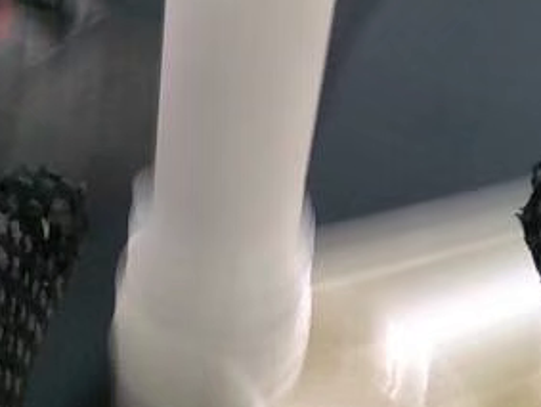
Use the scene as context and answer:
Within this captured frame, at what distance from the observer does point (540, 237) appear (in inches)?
3.90

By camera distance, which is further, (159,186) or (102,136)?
(102,136)

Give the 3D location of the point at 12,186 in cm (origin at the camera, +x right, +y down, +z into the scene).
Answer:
(-3.1, -0.2, 9.1)

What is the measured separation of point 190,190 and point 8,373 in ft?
0.28

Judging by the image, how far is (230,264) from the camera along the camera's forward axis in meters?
0.17

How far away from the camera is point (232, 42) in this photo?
13.7 cm

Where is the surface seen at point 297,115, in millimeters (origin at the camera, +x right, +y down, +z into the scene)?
(5, -18, 152)

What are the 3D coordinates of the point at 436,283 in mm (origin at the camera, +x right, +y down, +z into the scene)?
(50, 24, 238)

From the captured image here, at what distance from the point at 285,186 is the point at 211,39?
0.123ft

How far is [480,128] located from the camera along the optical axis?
0.36 m

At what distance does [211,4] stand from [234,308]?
70 mm

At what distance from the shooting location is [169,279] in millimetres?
171

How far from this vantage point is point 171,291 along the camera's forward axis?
0.17 metres

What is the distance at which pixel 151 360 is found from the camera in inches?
7.20

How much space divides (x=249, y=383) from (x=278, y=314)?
0.065ft

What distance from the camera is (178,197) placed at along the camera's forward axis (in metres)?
0.16

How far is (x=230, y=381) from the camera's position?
0.18 metres

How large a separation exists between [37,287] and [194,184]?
0.07 metres

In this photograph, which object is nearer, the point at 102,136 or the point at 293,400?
the point at 293,400

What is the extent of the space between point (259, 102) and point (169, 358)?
0.07 meters
